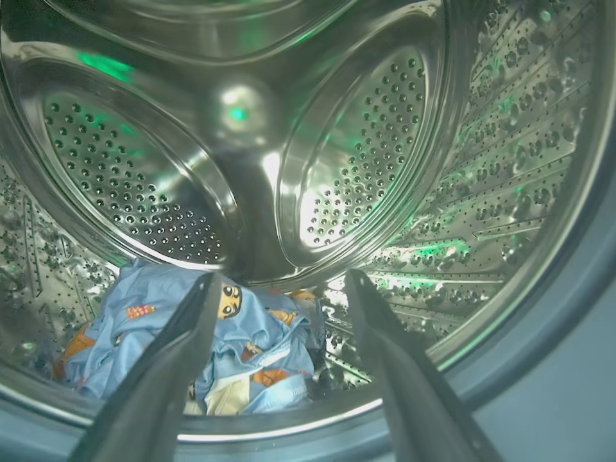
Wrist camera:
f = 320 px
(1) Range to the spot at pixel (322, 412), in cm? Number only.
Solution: 18.9
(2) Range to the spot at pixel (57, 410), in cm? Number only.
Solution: 16.4
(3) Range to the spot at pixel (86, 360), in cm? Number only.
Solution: 19.1
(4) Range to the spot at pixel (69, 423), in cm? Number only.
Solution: 16.1
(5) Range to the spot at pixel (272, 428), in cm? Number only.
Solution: 18.6
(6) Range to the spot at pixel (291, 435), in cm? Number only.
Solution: 18.1
